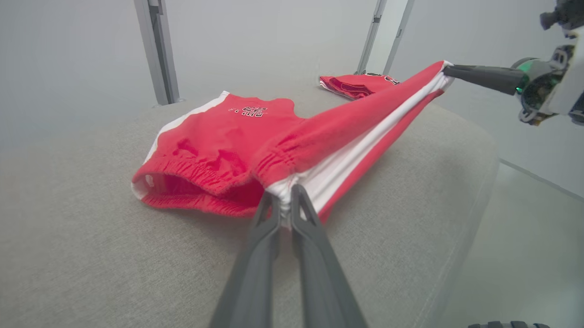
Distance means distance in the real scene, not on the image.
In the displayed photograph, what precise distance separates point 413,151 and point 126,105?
2.333 ft

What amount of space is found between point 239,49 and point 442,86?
673mm

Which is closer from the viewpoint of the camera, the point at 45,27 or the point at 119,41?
the point at 45,27

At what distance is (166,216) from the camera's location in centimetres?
20.6

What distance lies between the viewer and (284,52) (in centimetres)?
89.6

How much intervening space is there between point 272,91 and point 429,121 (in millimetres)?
338

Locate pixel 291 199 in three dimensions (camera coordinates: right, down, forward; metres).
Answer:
(0.000, 0.015, 0.092)

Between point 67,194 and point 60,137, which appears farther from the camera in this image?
point 60,137

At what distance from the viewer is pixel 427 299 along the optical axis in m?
0.19

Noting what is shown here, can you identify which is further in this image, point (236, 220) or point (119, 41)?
point (119, 41)

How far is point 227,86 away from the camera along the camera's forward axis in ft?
2.66

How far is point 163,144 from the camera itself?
213 millimetres

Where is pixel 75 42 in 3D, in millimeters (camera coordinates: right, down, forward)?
(-477, -269, 489)

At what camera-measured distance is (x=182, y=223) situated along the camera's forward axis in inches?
7.99

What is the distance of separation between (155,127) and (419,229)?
375 mm

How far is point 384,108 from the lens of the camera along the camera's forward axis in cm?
17.5

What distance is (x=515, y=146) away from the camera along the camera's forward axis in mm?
943
